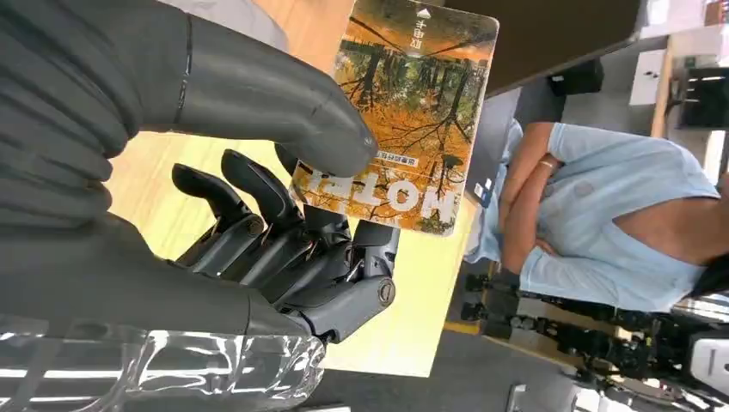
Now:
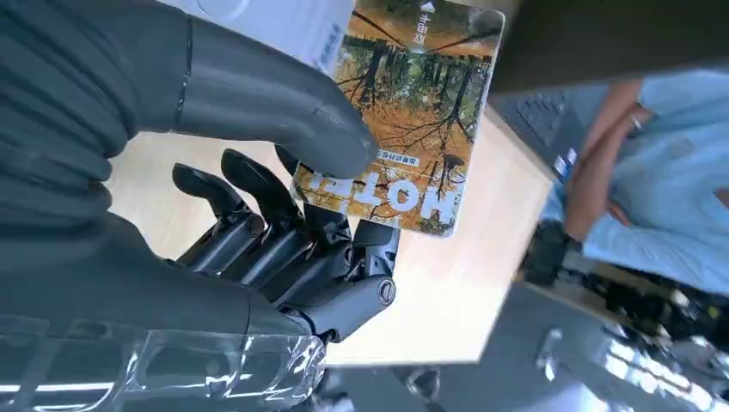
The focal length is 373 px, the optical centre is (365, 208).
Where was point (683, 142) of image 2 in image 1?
[584, 184]
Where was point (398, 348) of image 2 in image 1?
[350, 359]
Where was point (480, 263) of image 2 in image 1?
[421, 281]
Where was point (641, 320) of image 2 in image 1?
[591, 359]
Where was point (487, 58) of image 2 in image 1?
moved
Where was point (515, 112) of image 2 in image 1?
hidden
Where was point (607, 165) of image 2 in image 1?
[531, 207]
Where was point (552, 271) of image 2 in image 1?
[504, 319]
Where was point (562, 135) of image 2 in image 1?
[478, 169]
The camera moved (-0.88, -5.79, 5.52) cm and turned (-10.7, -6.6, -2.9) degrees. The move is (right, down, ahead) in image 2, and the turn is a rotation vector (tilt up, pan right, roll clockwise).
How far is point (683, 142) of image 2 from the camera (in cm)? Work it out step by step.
Same point in image 1: (584, 184)
Lens distortion: small
Corrected for the turn = (584, 184) rotated by (10.7, 6.6, 2.9) degrees = (657, 121)
Shift in x = 657 - 683 = -26 px
Pixels from centre = 657 - 365 = 292 px
Depth = (focal length · move right - pixels from centre · move ahead) / shift = (373 · (-0.88) - 292 · 5.52) / (-26) = (-328.24 - 1611.84) / (-26) = -1940.08 / (-26) = 74.6 cm
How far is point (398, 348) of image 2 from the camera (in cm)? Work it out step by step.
Same point in image 1: (350, 359)
Lens distortion: small
Corrected for the turn = (350, 359) rotated by (10.7, 6.6, 2.9) degrees = (387, 283)
Shift in y = 283 - 348 = -65 px
Pixels from centre = 283 - 208 = 75 px
Depth = (focal length · move down - pixels from centre · move ahead) / shift = (373 · (-5.79) - 75 · 5.52) / (-65) = (-2159.67 - 414) / (-65) = -2573.67 / (-65) = 39.6 cm
